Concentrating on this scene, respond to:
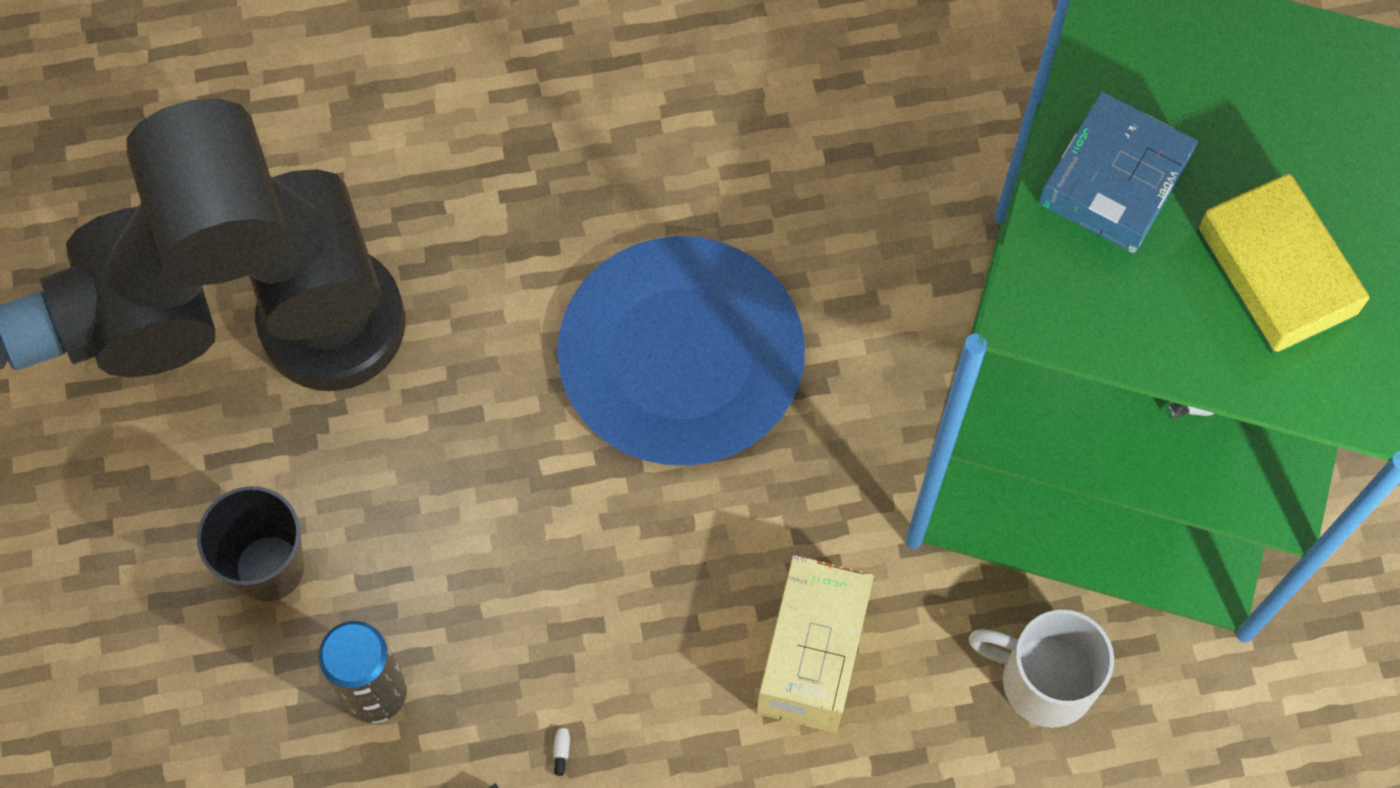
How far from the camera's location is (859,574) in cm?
178.5

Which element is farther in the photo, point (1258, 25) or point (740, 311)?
point (740, 311)

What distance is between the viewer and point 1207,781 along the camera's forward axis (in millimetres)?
1805

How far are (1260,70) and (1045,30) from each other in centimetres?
53.4

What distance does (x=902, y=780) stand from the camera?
1805 mm

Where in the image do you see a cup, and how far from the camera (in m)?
[253, 542], 1.870 m

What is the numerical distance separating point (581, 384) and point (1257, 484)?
1.914 ft

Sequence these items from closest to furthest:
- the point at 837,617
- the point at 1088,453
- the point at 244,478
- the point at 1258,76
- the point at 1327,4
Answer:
the point at 1258,76 → the point at 1088,453 → the point at 837,617 → the point at 244,478 → the point at 1327,4

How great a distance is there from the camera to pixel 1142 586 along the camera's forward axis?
1856 millimetres

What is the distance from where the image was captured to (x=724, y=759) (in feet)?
5.939

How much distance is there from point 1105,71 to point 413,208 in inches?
27.73

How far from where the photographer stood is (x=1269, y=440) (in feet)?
5.478

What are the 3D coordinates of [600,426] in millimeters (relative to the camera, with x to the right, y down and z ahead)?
(-85, 28, 1897)

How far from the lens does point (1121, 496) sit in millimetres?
1654

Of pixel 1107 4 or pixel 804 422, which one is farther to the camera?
pixel 804 422

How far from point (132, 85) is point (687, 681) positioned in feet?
2.473

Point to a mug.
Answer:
(1052, 666)

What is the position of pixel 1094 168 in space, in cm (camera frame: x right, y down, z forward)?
(26.3, -15.0, 147.5)

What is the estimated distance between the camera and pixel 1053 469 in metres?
1.661
